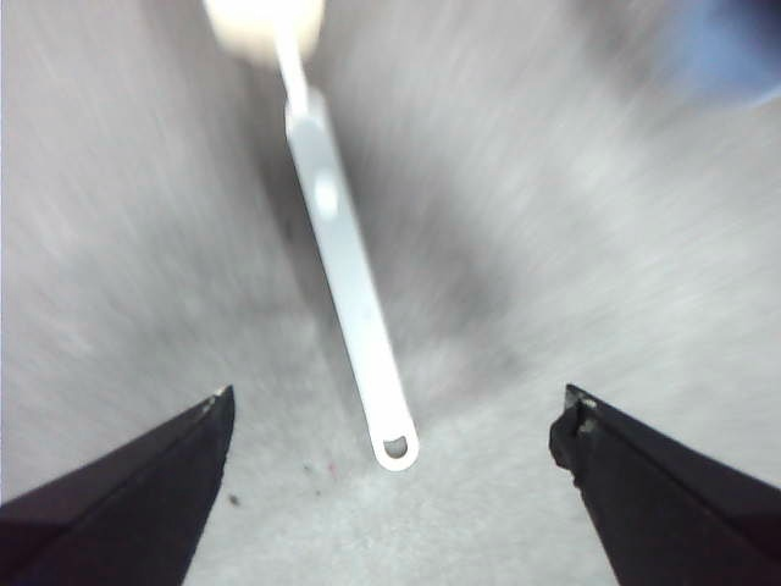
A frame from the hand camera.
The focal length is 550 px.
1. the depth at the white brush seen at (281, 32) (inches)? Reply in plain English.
The white brush seen at (281, 32) sits 10.0 in from the camera.
